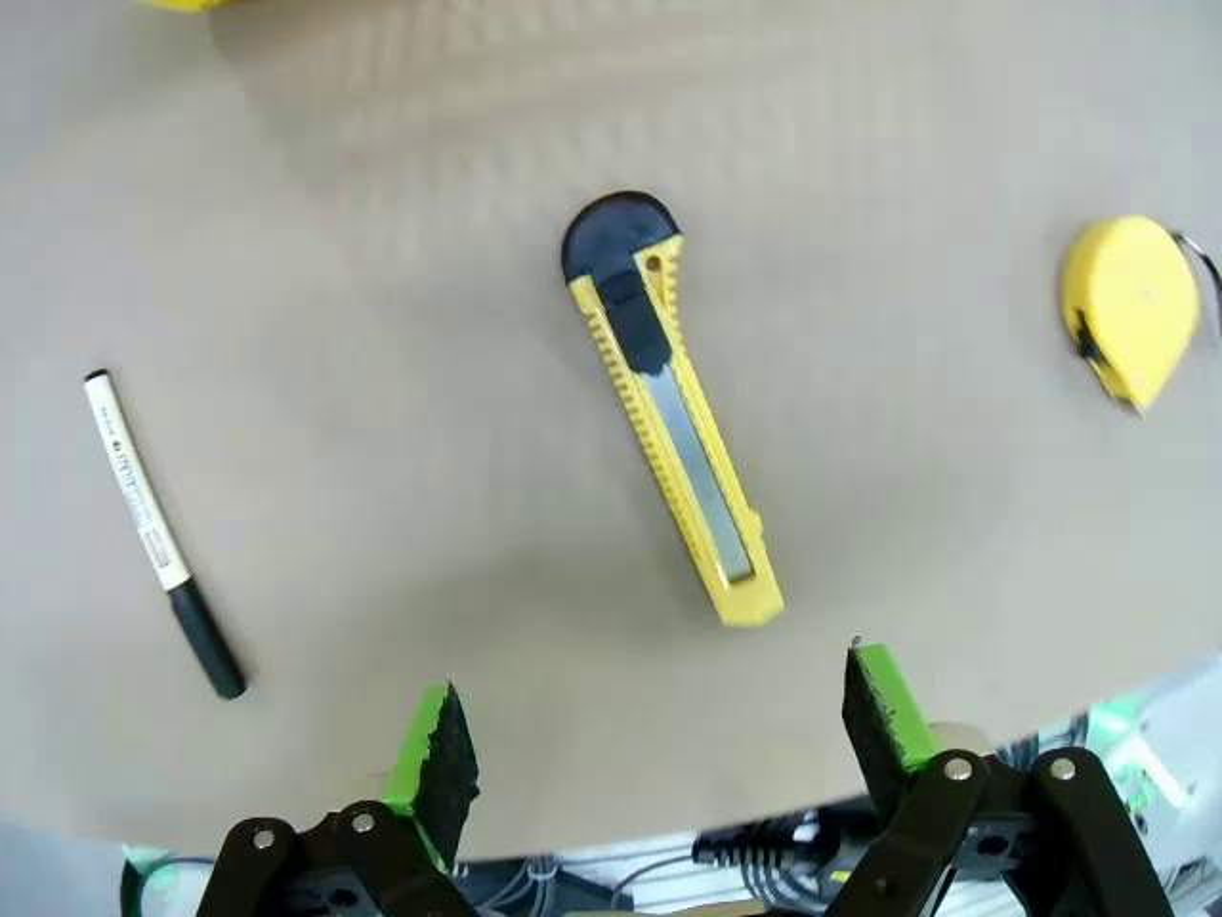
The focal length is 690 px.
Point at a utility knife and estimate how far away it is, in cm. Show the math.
Pixel: (673, 465)
Edges: (605, 194), (726, 625)
Size in pixels = √((726 - 605)² + (625 - 194)²) = 448 px
Real size ≈ 14.5 cm
Depth = focal length · real size / size in pixels = 690 · 14.5 / 448 = 22.3 cm
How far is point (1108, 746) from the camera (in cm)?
41.3
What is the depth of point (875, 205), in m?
0.20
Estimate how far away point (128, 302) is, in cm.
20.8
